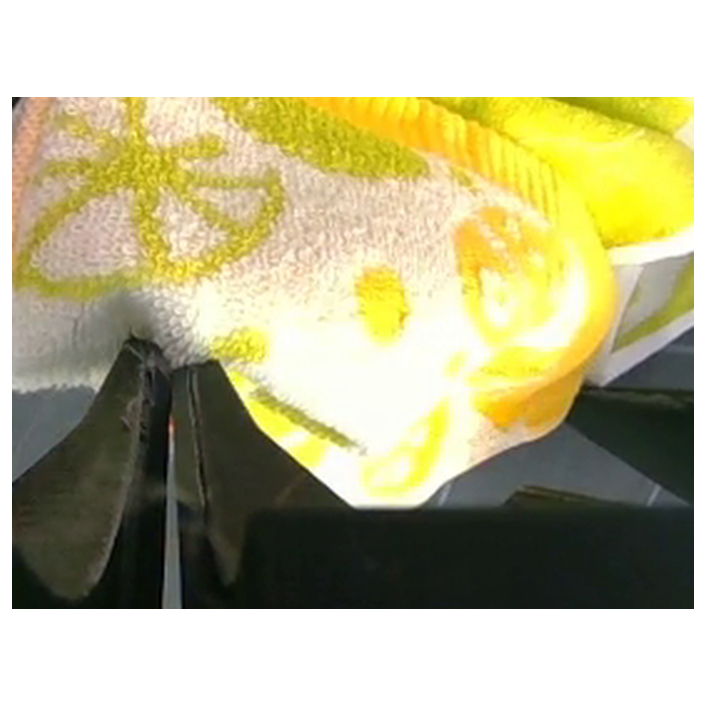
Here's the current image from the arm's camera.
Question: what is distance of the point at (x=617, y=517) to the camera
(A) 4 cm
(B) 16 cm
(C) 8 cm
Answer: A

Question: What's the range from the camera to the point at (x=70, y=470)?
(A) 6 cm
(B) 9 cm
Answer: B

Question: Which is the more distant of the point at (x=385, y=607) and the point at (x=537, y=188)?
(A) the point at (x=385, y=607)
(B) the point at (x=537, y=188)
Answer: B

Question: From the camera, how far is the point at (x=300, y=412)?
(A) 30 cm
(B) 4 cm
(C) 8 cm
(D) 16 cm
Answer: D

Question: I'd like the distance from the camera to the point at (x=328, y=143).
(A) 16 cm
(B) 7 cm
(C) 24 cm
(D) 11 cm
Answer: A

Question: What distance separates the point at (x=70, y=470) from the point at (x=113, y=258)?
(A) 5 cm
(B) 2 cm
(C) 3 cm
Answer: A

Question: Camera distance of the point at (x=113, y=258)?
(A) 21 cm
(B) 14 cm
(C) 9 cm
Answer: B

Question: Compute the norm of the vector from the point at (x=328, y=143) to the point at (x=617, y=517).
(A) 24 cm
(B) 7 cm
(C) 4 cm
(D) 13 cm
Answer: D

